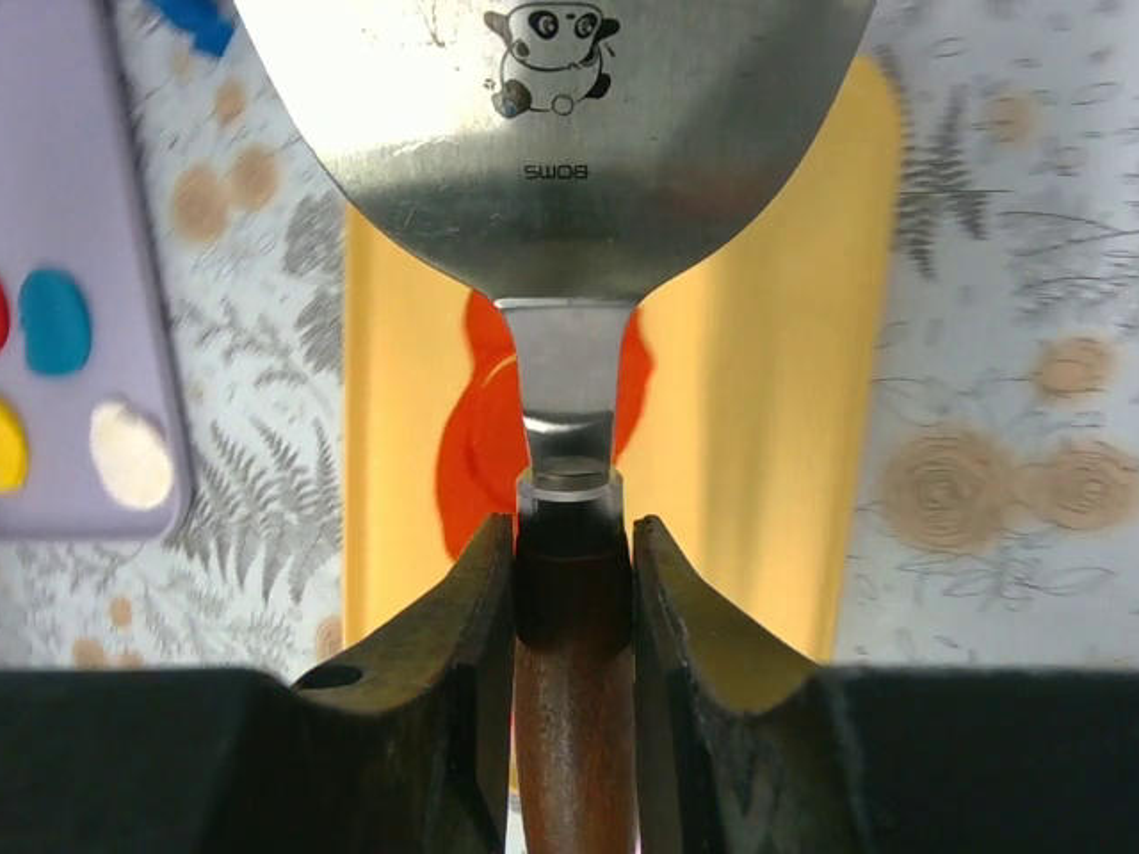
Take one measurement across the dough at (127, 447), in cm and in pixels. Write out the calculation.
Real size ≈ 6.3 cm
Edge pixels: (112, 401), (148, 509)
Size in the image = √((148 − 112)² + (509 − 401)²) = 114 px
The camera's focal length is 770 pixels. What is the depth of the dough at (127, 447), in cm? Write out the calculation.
Distance from the camera = focal length × real size / size in the image = 770 × 6.3 / 114 = 42.6 cm
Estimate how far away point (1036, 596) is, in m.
0.257
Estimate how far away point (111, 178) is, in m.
0.401
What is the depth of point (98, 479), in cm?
44.4
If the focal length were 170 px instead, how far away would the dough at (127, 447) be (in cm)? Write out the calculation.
Distance from the camera = focal length × real size / size in the image = 170 × 6.3 / 114 = 9.4 cm
